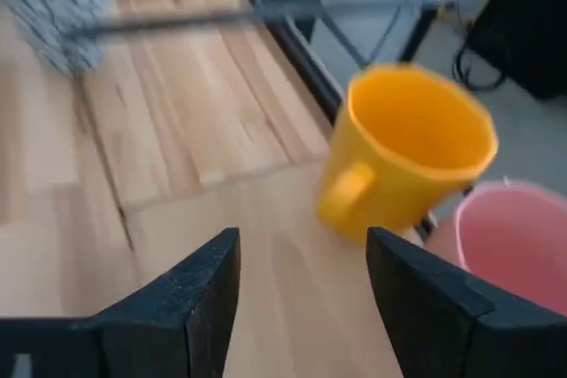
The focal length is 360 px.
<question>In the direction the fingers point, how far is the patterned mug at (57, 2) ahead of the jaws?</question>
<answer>about 25.2 cm</answer>
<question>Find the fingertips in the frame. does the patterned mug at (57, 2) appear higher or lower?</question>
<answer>higher</answer>
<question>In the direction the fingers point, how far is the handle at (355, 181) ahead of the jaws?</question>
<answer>about 8.3 cm</answer>
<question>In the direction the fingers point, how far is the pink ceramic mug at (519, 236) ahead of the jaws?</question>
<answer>about 7.4 cm</answer>
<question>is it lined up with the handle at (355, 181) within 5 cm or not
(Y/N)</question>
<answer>Y</answer>
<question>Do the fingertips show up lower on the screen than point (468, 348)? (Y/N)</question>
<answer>N</answer>
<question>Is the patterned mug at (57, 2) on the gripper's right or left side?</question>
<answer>left</answer>
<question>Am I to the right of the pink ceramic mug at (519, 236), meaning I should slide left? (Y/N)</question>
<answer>N</answer>
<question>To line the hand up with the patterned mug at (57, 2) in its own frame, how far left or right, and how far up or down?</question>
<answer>left: 20.2 cm / up: 9.0 cm</answer>
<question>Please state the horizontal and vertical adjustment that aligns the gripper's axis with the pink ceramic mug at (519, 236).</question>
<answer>right: 12.1 cm / down: 4.1 cm</answer>
